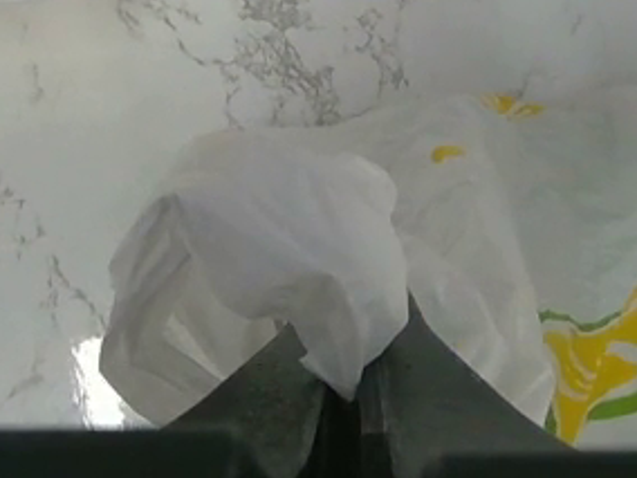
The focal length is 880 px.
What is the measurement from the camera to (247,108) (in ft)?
1.401

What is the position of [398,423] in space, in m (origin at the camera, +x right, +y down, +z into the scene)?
(0.008, 0.017, 0.084)

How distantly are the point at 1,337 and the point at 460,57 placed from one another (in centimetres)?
25.6

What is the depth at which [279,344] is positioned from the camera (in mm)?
109

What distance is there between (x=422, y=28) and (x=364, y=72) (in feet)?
0.126

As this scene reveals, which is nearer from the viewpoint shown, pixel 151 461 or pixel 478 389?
pixel 151 461

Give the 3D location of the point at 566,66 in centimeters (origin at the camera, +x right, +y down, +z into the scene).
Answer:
(12.7, -8.9, 44.1)

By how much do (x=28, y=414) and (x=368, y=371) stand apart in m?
0.346

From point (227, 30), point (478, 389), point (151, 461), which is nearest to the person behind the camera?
point (151, 461)

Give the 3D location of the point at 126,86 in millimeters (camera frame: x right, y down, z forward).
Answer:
(-92, -74, 422)

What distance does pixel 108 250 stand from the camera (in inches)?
16.43

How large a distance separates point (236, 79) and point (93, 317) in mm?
131

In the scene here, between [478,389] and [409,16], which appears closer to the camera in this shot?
[478,389]

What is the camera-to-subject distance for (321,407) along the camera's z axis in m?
0.091

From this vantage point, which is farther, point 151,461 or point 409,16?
point 409,16

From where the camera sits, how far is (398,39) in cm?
43.4

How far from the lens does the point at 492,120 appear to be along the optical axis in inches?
16.59

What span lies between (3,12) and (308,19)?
0.478 feet

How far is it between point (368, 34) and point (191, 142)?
10.3 cm

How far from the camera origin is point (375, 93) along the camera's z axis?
432 millimetres

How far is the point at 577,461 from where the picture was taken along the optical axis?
34 millimetres

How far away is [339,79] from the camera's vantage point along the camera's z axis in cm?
43.1

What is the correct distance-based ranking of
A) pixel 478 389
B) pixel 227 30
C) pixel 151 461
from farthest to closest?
1. pixel 227 30
2. pixel 478 389
3. pixel 151 461
